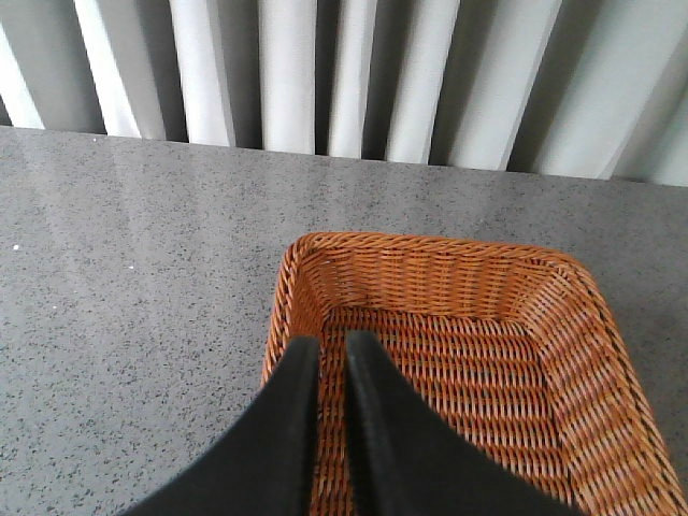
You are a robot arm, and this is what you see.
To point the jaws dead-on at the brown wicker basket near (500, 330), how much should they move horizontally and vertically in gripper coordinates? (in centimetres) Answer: right: 13.2 centimetres, then down: 15.3 centimetres
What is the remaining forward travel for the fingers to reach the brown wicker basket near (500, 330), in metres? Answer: around 0.282 metres
